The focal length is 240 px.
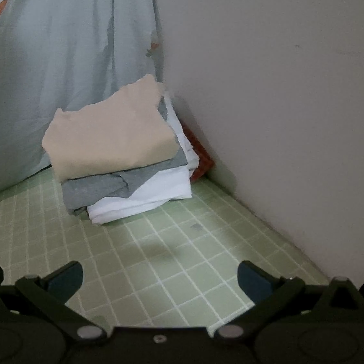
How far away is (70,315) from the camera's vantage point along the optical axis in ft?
0.18

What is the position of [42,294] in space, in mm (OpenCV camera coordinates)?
(-47, 37, 66)

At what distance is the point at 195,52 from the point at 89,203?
1.101 ft

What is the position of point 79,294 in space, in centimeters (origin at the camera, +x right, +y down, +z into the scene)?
(-13.5, 14.7, 27.4)

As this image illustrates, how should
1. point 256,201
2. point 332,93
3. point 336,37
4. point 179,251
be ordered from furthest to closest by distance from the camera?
1. point 256,201
2. point 179,251
3. point 332,93
4. point 336,37

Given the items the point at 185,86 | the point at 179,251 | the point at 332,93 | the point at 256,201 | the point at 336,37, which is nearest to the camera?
the point at 336,37

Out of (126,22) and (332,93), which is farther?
(126,22)

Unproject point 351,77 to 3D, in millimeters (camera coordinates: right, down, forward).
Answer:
(184, -117, 196)

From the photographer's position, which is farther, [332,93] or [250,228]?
[250,228]

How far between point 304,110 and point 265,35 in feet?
0.38

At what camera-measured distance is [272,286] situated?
3.49 inches

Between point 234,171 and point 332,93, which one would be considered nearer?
point 332,93

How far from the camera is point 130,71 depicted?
53.3 cm

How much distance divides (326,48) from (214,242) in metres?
0.31

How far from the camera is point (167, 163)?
38.6cm

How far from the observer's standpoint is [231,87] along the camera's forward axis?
1.229 feet

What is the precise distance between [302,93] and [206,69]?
0.20 metres

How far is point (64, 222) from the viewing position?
0.40m

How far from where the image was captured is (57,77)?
457mm

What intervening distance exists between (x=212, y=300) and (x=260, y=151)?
0.759 ft

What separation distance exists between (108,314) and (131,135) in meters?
0.27

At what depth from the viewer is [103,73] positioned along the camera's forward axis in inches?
20.71

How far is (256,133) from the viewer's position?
0.36 metres
